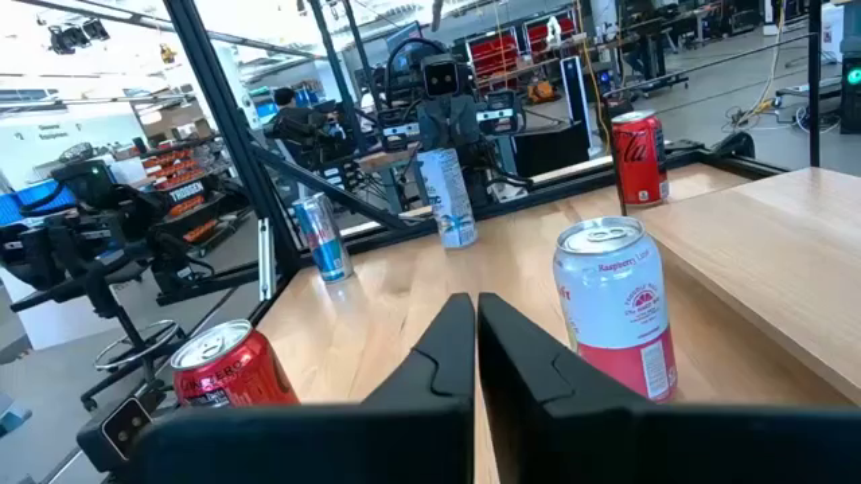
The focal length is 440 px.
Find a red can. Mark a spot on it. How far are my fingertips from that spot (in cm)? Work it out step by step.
Where the fingertips would meet: at (472, 317), depth: about 10.9 cm
Red can: at (638, 133), depth: about 56.1 cm
Ahead = object depth - fingertip depth = 56.1 - 10.9 = 45.2 cm
Right of the fingertips: about 25.7 cm
Down from the fingertips: about -15.9 cm
Straight-line distance = sqrt(ahead^2 + right^2 + down^2) = sqrt(45.2^2 + 25.7^2 + (-15.9)^2) = 54.4 cm
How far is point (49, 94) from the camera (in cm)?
369.1
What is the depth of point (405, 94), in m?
0.600
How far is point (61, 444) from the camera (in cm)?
214.2
